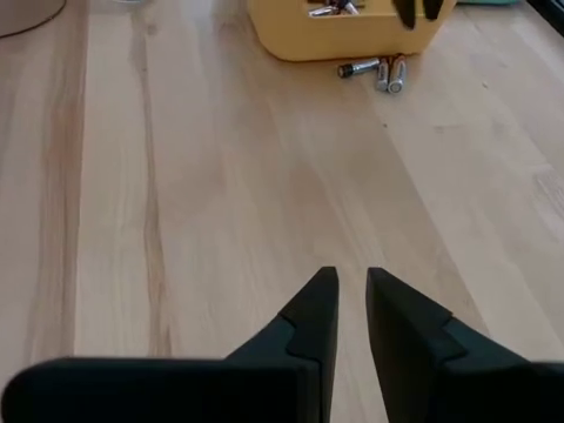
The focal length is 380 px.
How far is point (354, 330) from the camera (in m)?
0.215
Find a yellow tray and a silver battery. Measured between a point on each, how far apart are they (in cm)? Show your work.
Yellow tray: pixel (300, 39), depth ~ 31.6 cm
Silver battery: pixel (397, 82), depth ~ 33.9 cm
Gap in the image plane ~ 9.1 cm
Depth gap = 33.9 - 31.6 = 2.3 cm
Straight-line distance = sqrt(gap in the image plane**2 + depth gap**2) = sqrt(9.1**2 + 2.3**2) = 9.4 cm
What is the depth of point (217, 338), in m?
0.201
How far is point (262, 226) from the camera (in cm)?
24.3
